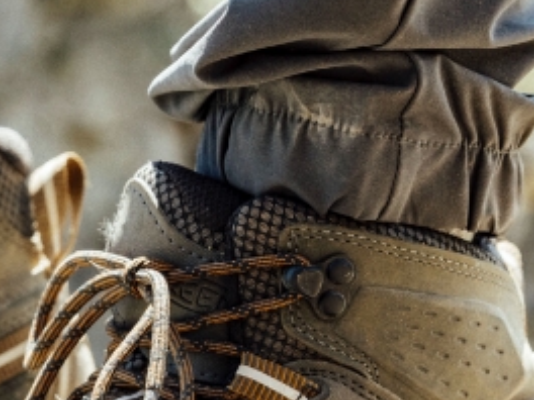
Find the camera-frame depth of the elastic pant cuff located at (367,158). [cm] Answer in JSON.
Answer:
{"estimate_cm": 61.9}
